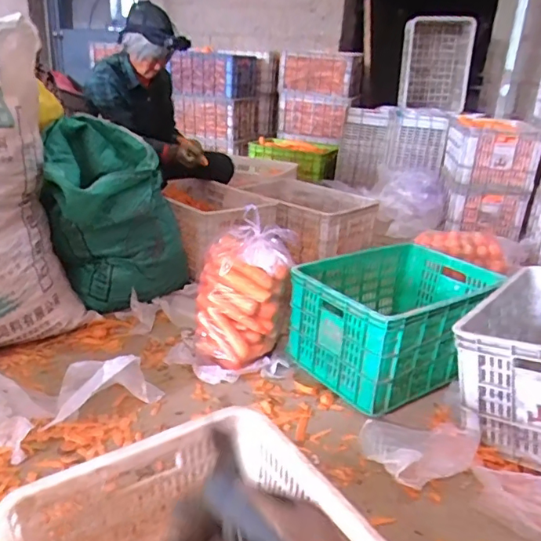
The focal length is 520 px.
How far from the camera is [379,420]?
45.79 inches

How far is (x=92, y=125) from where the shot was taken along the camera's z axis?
159.9cm

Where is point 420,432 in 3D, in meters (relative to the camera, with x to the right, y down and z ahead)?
(0.327, 0.352, 1.122)

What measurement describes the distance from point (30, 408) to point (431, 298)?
1127 mm

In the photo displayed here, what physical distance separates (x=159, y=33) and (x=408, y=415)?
155.1 cm

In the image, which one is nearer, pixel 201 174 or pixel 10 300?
pixel 10 300

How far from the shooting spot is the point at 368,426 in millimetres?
1151

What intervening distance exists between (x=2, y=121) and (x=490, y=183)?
75.41 inches

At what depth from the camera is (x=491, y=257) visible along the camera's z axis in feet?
5.57

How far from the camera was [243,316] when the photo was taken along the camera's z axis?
1.29 metres

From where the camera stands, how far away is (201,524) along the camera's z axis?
320mm

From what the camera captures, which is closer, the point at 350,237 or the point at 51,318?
the point at 51,318

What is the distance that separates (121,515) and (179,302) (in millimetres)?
965

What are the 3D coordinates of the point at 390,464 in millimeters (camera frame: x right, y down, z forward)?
(240, 387, 1028)

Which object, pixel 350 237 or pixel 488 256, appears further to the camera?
pixel 350 237

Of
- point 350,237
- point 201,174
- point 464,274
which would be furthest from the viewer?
point 201,174

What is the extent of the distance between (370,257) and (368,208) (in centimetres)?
56.8

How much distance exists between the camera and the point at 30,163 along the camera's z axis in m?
1.34

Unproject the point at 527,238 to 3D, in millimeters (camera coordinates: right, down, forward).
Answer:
(1119, -138, 2246)

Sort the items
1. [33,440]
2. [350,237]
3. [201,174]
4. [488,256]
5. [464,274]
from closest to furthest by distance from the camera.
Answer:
[33,440] < [464,274] < [488,256] < [350,237] < [201,174]

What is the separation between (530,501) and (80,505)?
0.78 metres

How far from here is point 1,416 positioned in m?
1.06

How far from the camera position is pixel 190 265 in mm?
1781
